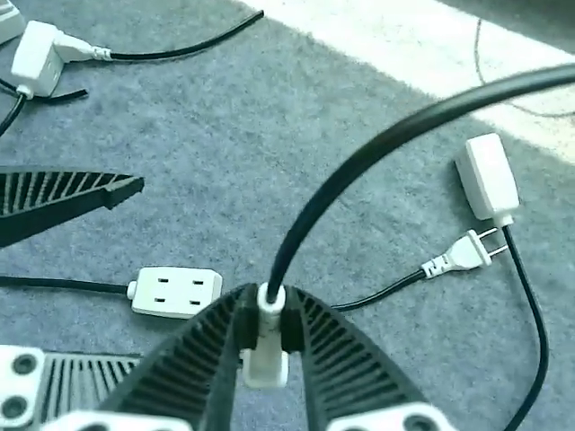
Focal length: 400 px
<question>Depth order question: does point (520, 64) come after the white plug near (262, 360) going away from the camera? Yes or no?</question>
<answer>yes</answer>
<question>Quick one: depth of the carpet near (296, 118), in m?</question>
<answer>The depth is 0.294 m.</answer>
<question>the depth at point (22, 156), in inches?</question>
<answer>I'd say 11.7 in.</answer>
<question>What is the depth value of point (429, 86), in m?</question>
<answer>The depth is 0.297 m.</answer>
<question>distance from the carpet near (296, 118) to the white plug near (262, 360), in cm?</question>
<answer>About 20.4 cm apart.</answer>
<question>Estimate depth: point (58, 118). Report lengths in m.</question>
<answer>Looks like 0.305 m.</answer>
